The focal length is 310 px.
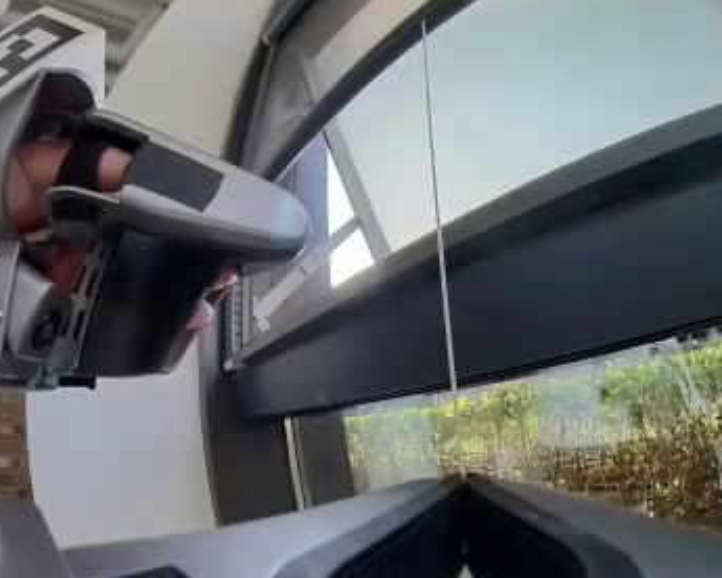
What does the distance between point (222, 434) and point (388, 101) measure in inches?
26.75

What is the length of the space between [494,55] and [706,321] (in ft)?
1.935

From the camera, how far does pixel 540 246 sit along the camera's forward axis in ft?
0.477

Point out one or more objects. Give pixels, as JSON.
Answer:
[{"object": "cord", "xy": [440, 243]}]

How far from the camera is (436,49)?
0.547 m

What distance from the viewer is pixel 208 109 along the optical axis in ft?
2.096

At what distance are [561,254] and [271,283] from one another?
476 mm

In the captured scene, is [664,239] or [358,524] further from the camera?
[664,239]

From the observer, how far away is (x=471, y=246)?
170 millimetres

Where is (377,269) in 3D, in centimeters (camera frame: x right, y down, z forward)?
(1.1, -1.4, 22.9)

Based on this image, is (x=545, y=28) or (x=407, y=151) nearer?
(x=545, y=28)

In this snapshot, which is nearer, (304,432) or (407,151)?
(304,432)

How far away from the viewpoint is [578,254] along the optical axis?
0.425 feet

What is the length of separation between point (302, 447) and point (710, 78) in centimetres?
83.8

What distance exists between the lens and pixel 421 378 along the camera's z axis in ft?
0.657

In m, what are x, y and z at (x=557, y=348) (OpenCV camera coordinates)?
(0.095, 0.029, 0.133)

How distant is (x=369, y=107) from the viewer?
0.682m

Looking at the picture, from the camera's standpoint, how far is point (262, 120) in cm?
62.1
